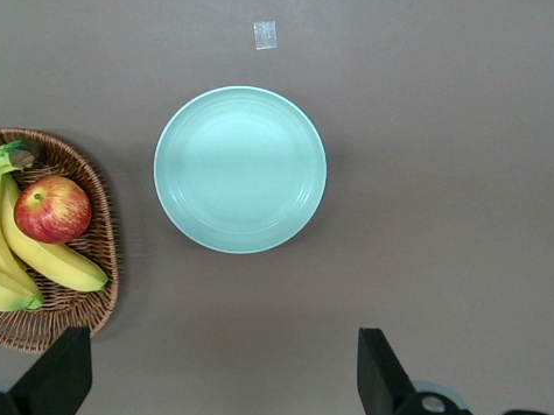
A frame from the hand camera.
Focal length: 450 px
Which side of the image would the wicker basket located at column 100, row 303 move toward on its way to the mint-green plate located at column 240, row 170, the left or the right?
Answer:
right
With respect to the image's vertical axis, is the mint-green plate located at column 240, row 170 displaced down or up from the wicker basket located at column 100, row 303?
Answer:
up
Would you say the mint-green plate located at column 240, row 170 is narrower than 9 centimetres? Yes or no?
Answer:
no
